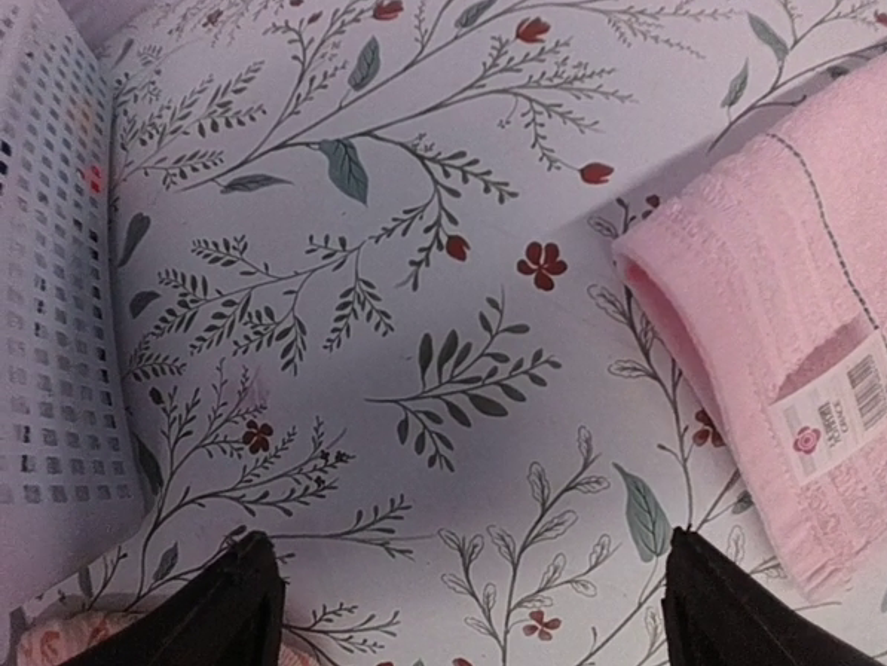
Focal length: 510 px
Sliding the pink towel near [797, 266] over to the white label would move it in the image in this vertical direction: down.
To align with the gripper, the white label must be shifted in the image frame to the left.
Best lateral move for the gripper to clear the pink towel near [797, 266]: left.
